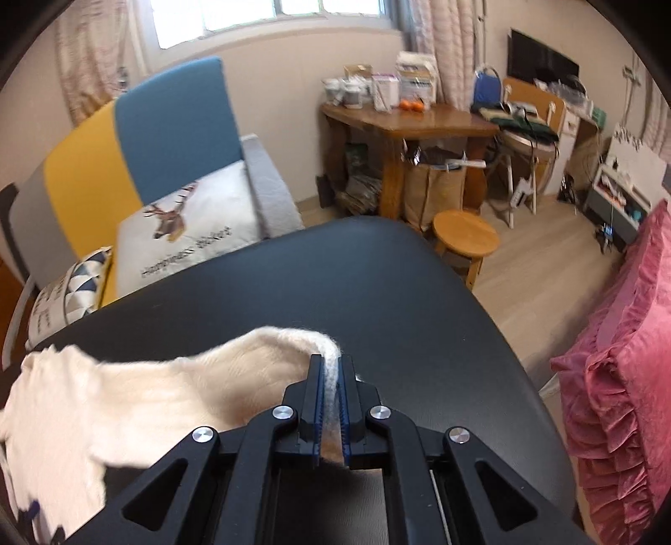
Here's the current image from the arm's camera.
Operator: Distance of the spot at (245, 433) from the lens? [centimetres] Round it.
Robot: approx. 7 cm
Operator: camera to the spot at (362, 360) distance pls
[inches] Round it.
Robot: approx. 10 in
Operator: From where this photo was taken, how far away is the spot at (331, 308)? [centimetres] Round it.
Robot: approx. 29 cm
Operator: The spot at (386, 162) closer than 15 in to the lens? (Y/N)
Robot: N
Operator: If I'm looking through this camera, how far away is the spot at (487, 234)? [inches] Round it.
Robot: approx. 30 in
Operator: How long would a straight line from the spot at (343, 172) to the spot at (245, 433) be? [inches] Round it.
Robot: approx. 47 in
